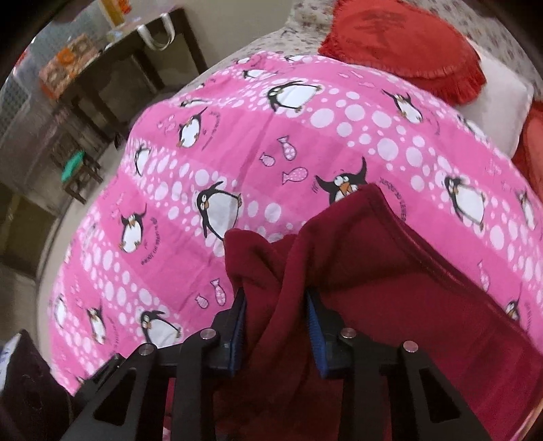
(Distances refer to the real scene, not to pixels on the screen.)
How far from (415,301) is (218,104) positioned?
267 millimetres

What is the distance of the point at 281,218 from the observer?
15.2 cm

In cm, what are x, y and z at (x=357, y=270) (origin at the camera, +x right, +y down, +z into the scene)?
(4.9, 1.7, 11.4)

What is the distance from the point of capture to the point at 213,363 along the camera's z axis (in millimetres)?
66

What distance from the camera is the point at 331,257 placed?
0.371ft

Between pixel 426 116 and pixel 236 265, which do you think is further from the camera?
pixel 426 116

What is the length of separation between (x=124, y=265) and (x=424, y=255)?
274 mm

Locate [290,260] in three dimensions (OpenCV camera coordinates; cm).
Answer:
(0.9, 1.0, 11.0)

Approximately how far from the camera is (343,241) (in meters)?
0.111

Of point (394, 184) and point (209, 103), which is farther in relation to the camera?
point (209, 103)

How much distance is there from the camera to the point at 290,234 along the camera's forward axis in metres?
0.147

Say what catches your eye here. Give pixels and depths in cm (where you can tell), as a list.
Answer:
- white pillow (499, 102)
- dark table (104, 61)
- garment (390, 271): 11.2 cm
- blanket (272, 142): 16.1 cm
- red fringed cushion (404, 44)

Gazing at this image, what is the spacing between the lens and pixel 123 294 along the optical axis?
0.185 metres

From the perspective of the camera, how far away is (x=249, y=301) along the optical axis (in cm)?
10.7

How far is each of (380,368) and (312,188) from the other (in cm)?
12.3

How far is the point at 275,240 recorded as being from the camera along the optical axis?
0.154 metres

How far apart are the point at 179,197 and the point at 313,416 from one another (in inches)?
8.75

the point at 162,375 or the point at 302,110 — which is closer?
the point at 162,375
